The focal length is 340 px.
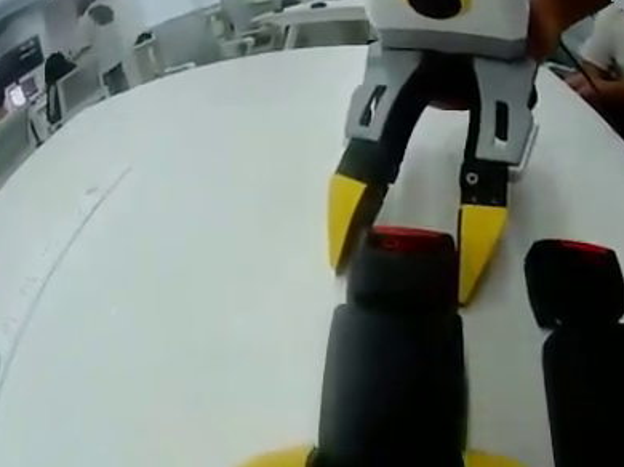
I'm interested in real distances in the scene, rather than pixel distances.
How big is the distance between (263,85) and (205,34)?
2960 millimetres

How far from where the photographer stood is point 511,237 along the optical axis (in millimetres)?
181

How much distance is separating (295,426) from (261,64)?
0.610 m

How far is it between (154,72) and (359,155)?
390.5 cm

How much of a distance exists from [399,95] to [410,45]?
0.032m

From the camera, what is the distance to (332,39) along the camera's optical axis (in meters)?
2.860

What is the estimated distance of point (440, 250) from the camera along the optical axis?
0.148m

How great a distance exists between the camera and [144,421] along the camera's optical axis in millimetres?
129

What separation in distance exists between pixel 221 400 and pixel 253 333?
0.120 ft

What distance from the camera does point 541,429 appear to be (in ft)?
0.321

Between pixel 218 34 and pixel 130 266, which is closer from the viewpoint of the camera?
pixel 130 266

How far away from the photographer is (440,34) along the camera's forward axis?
0.474 ft

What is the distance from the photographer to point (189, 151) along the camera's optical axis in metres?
0.326

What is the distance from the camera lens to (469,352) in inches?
5.20

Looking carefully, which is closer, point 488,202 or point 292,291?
point 488,202

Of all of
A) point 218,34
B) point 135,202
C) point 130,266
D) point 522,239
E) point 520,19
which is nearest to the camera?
point 520,19

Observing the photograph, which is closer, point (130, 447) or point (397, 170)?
point (130, 447)

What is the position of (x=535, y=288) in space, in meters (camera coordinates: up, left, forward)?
(-0.024, -0.107, 0.136)

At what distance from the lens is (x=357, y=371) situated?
0.107 m

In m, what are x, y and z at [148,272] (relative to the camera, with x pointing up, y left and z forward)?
(-0.021, 0.108, 0.203)

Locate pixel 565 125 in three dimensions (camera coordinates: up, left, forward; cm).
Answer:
(14.5, -28.6, 30.6)

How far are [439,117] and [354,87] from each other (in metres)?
0.132

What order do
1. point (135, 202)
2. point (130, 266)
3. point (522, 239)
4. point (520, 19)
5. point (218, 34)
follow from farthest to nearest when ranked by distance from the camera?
point (218, 34) > point (135, 202) > point (130, 266) > point (522, 239) > point (520, 19)
